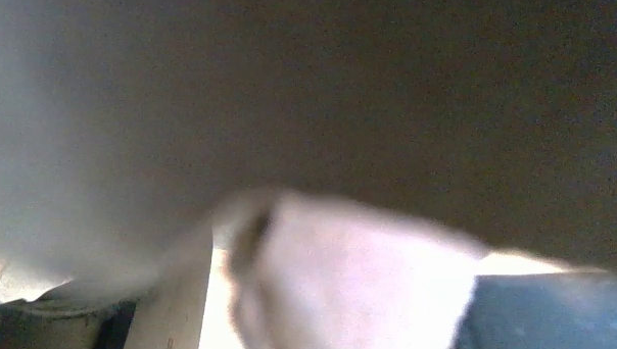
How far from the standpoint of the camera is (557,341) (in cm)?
3.3

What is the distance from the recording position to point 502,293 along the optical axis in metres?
0.035

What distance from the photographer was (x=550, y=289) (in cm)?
3.6

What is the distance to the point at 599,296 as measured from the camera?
3.7 centimetres

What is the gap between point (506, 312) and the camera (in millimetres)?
34

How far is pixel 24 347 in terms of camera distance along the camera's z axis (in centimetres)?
4.2
